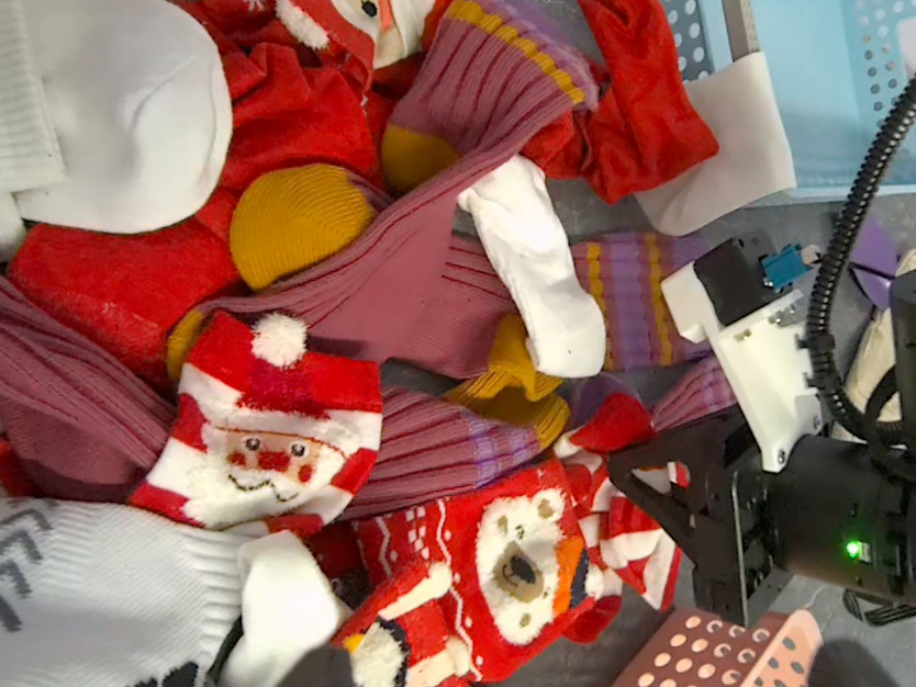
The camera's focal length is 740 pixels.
The Santa sock at (x=269, y=454) appears at a camera distance of 266 millimeters.
The Santa sock at (x=269, y=454) is approximately 73 millimeters in width.
